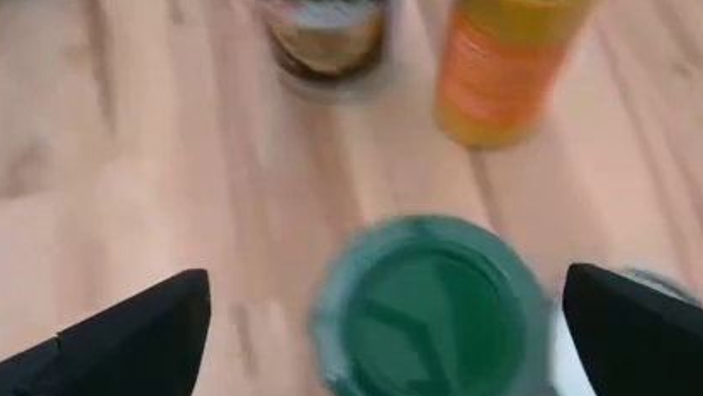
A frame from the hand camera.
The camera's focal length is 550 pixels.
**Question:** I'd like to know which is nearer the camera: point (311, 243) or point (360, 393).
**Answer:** point (360, 393)

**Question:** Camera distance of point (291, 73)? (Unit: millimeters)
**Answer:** about 238 millimeters

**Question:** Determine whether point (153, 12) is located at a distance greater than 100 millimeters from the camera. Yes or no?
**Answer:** yes

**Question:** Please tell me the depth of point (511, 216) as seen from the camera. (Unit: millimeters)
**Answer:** about 225 millimeters

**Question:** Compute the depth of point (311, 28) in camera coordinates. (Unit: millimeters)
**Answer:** about 203 millimeters

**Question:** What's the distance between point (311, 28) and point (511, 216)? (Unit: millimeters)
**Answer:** about 109 millimeters

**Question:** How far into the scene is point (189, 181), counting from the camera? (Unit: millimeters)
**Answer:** about 236 millimeters

